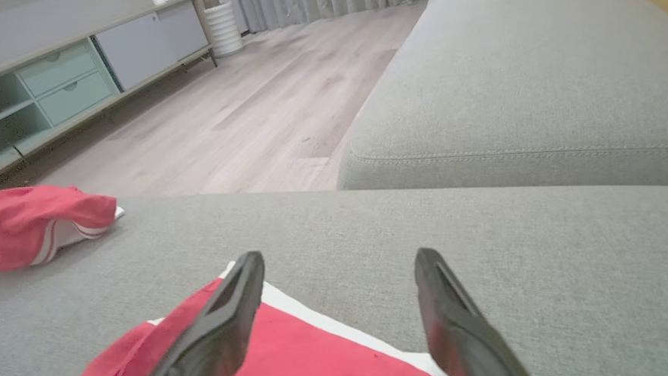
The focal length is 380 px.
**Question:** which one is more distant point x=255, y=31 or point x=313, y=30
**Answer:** point x=255, y=31

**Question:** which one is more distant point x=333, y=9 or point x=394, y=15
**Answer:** point x=333, y=9

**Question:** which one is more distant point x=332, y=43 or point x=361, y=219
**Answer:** point x=332, y=43

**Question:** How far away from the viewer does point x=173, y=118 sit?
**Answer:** 215 centimetres

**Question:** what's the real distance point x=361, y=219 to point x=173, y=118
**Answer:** 207 centimetres

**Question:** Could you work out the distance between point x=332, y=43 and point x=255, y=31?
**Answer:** 159 centimetres

